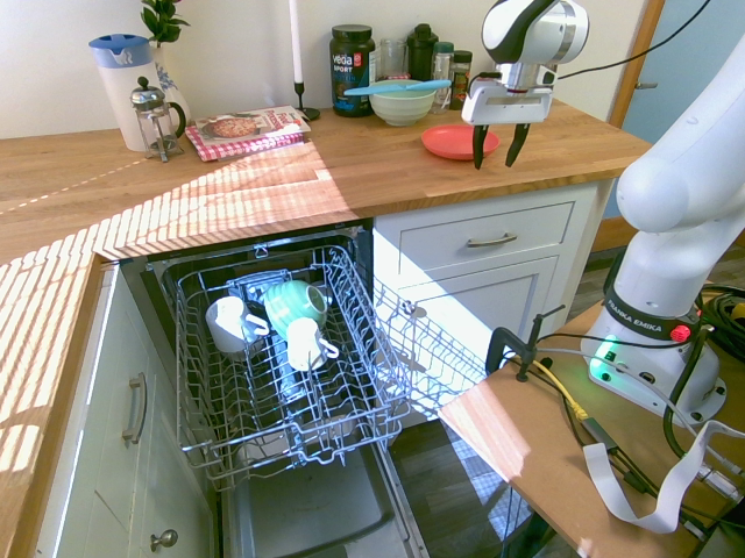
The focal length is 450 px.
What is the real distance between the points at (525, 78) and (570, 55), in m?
0.099
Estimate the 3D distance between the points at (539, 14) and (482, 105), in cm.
21.4
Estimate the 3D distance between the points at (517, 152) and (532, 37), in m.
0.296
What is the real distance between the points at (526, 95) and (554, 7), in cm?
20.0
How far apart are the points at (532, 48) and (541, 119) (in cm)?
24.4
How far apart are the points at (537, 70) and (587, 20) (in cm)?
12.8
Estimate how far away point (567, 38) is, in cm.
73.4
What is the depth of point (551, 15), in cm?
71.3
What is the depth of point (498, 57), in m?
0.745
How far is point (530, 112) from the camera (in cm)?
92.8
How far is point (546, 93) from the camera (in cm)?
91.5
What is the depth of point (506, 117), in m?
0.912
